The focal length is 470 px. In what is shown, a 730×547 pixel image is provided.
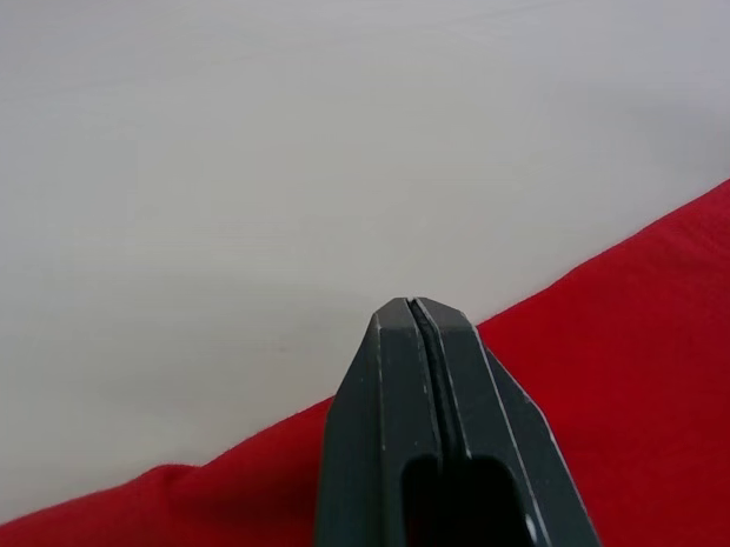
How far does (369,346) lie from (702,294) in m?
0.13

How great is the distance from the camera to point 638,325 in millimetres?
132

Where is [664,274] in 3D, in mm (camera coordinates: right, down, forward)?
(102, 0, 156)

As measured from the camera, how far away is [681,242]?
0.569 ft

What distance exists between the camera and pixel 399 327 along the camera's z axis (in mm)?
74

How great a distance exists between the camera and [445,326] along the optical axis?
0.07m

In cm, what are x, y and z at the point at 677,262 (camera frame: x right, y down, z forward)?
(11.2, -0.4, 16.4)

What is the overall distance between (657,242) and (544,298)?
0.07m

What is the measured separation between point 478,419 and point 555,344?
0.07m

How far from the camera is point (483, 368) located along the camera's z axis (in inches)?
2.64

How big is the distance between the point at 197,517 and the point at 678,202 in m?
0.22

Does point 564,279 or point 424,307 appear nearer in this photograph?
point 424,307

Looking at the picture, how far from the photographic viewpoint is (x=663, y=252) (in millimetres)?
168

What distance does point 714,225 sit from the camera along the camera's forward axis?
184mm

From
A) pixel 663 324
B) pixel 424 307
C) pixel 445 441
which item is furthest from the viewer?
pixel 663 324

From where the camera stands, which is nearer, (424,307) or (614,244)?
(424,307)

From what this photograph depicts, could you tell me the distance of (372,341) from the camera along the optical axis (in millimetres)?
73

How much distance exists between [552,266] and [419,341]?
107 mm

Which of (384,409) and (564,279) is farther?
(564,279)

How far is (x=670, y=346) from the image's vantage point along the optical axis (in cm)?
12.7

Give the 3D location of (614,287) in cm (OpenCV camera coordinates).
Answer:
(7.9, 0.4, 14.6)

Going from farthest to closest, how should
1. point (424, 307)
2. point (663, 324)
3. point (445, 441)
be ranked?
point (663, 324) → point (424, 307) → point (445, 441)
